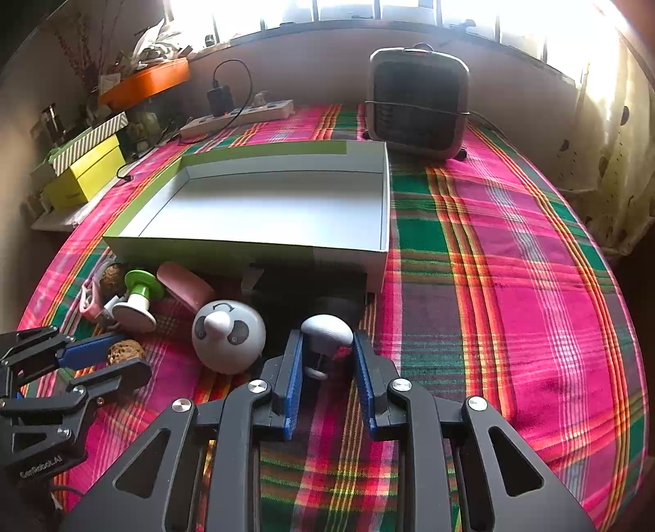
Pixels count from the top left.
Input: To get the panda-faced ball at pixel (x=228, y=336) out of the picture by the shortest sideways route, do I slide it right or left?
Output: left
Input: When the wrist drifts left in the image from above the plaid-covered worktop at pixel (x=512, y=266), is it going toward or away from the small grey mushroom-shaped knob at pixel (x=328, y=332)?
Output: toward
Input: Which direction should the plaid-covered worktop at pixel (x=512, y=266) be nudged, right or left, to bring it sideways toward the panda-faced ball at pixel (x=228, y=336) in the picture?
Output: left
